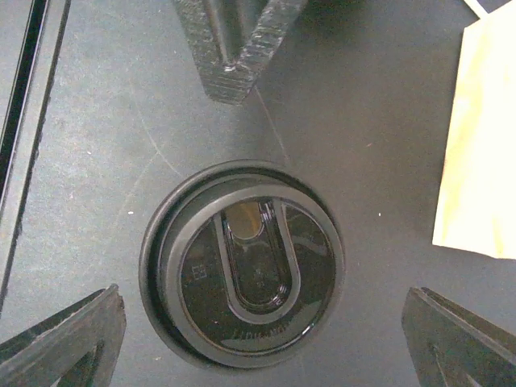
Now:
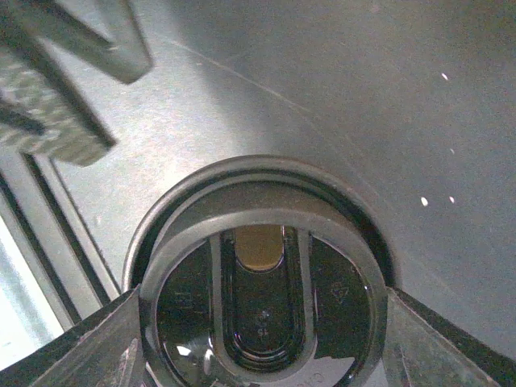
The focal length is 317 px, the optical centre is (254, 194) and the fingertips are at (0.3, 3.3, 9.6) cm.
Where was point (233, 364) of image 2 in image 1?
[245, 311]
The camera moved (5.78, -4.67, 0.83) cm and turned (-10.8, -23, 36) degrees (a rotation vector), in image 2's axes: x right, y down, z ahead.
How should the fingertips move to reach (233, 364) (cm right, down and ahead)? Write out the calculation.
Same point in image 1: (245, 311)
Lens distortion: small
Corrected for the turn = (245, 311) rotated by (10.8, 23, -36) degrees = (426, 200)
Disparity in x = 426 - 233 = 193 px
Pixels from centre = 426 - 254 = 172 px
Depth = (focal length × move right - pixels from centre × move ahead) / disparity = (317 × 5.78 - 172 × 0.83) / 193 = (1832.26 - 142.76) / 193 = 1689.5 / 193 = 8.8 cm
Right of the camera = (x - centre x) × depth / focal length = (233 - 254) × 8.8 / 317 = -0.6 cm
Down from the camera = (y - centre y) × depth / focal length = (364 - 194) × 8.8 / 317 = 4.7 cm
Offset = (right, down, depth) - fingertips = (-0.6, 4.7, 8.8) - (0.3, 3.3, 9.6) = (-0.9, 1.4, -0.8) cm
Between the fingers? yes
